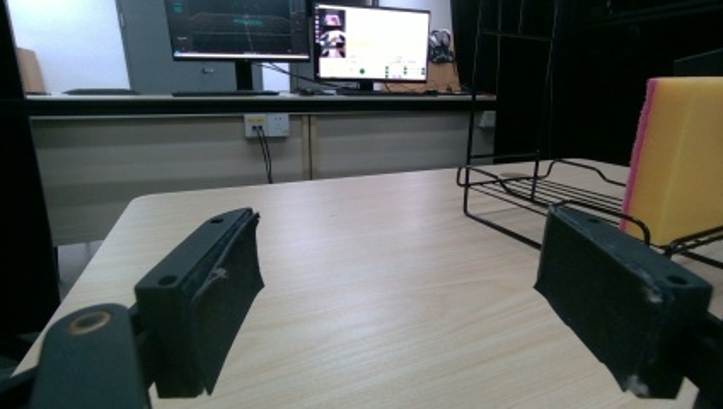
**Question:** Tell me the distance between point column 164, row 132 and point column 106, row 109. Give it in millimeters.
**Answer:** about 239 mm

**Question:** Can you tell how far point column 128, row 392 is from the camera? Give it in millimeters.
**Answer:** about 43 mm

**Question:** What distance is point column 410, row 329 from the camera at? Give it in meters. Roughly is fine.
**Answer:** about 0.22 m

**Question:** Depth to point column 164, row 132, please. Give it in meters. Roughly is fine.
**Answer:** about 1.23 m

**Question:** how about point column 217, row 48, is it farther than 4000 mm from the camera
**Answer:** no

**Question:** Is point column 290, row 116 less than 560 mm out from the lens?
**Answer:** no

